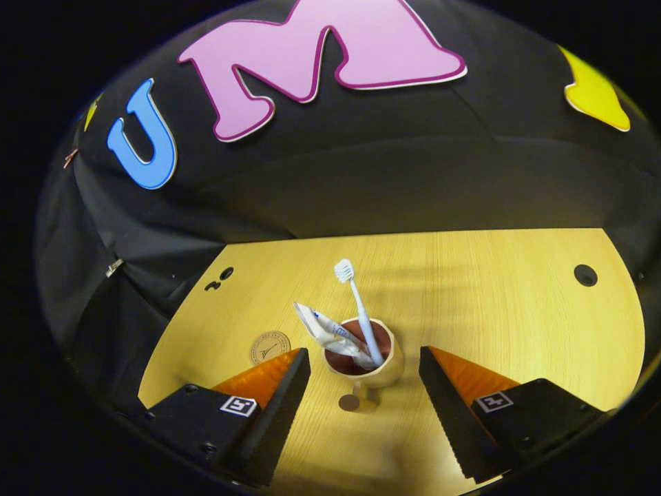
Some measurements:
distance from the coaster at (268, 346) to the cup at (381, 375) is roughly 9.3 inches
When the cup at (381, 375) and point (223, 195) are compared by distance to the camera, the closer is the cup at (381, 375).
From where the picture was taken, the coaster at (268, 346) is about 13.6 inches away.
